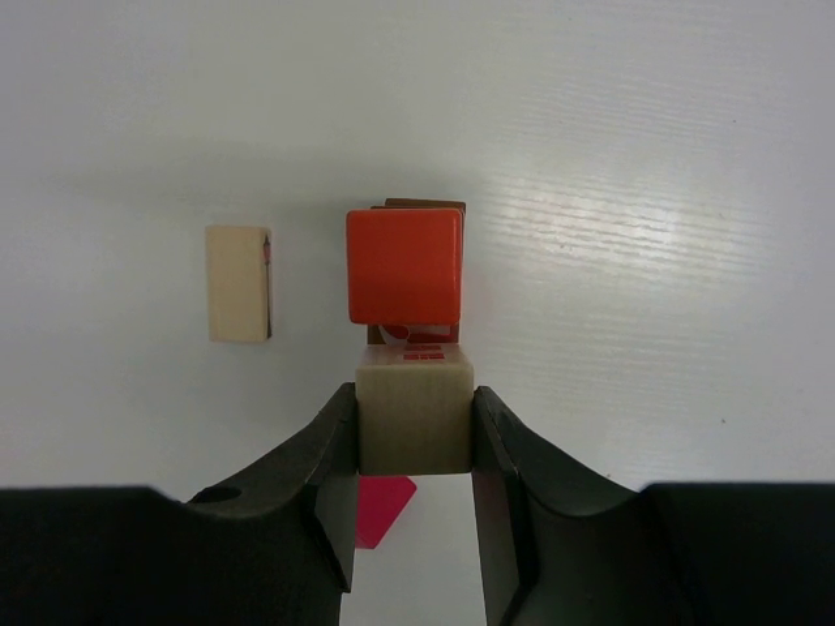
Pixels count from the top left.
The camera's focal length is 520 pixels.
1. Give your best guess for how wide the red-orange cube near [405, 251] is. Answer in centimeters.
2.9 centimeters
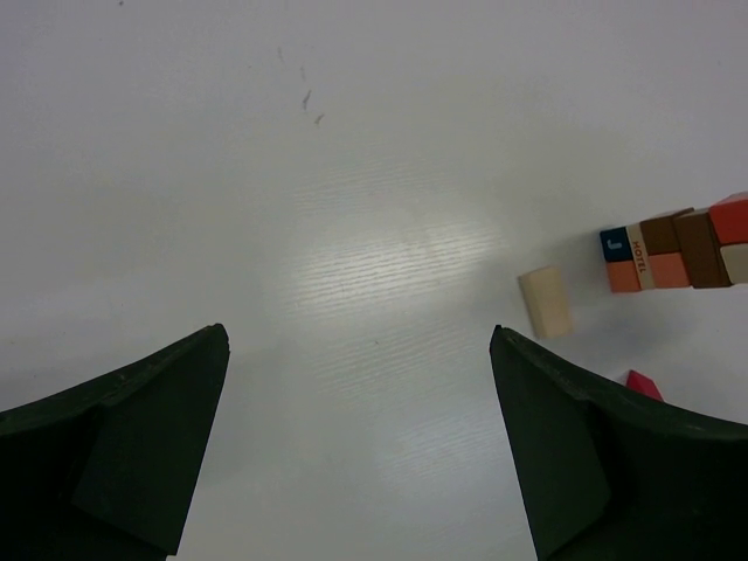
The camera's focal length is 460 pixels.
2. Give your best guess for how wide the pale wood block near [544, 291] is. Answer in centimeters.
3.8 centimeters
